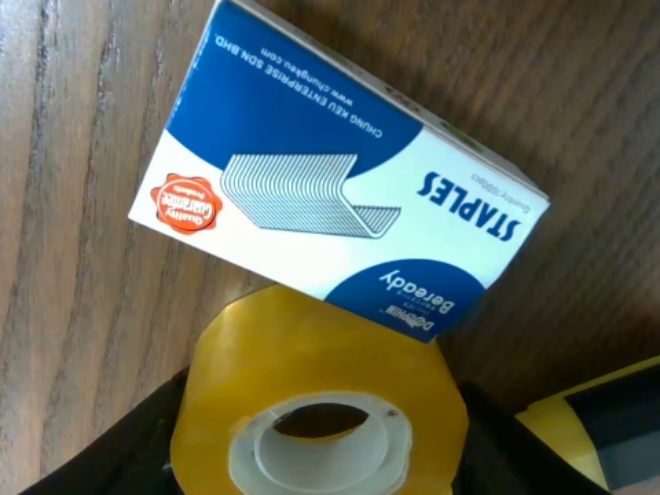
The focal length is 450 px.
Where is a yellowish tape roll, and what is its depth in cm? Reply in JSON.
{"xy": [290, 355], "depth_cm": 7.0}
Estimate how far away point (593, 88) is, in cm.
6.9
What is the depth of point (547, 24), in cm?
6.4
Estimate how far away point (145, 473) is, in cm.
7.0
